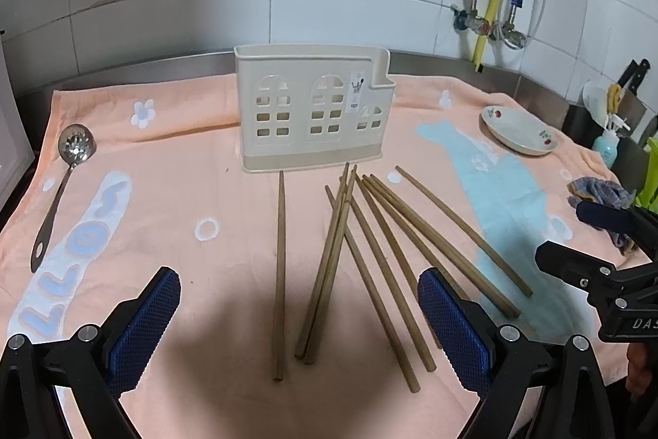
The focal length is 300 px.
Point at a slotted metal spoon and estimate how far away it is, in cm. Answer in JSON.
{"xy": [77, 144], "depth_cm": 35.2}
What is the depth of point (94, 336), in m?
0.061
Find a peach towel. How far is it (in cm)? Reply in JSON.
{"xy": [181, 184], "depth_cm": 33.1}
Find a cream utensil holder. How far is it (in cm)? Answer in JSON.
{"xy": [313, 108], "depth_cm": 32.0}
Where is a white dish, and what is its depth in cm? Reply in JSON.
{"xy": [519, 129], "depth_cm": 50.4}
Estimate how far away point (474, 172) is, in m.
0.387
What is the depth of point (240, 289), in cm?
22.8
